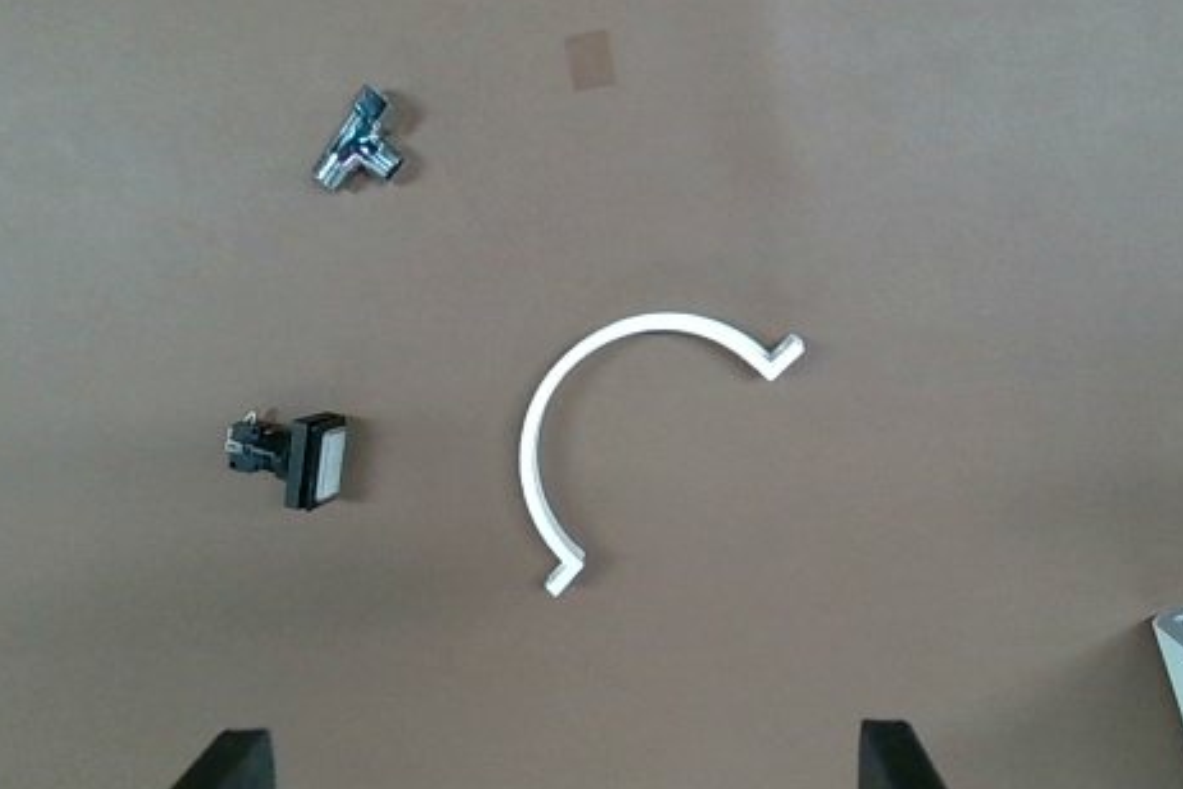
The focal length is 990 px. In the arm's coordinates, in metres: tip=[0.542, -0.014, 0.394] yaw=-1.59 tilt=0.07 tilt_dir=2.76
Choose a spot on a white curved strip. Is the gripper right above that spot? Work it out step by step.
White curved strip: pixel (652, 323)
Where the gripper would land: (633, 375)
Offset right in the picture ~ 0.011 m
Offset up in the picture ~ 0.030 m
Picture right, in the arm's axes = (cos(yaw), sin(yaw)) = (cos(-1.59), sin(-1.59)) = (-0.019, -1.000)
Picture up, in the arm's axes = (-sin(yaw), cos(yaw)) = (1.000, -0.019)
Move = offset right * picture right + offset up * picture up = 0.011 * (-0.019, -1.000) + 0.030 * (1.000, -0.019) = (0.030, -0.012) m
Target = tip + move = (0.542, -0.014) + (0.030, -0.012) = (0.572, -0.026) m
Distance to move = sqrt(0.030**2 + (-0.012)**2) = 0.032 m
Lined up (within 0.02 m)? 0.032 >= 0.02, so no
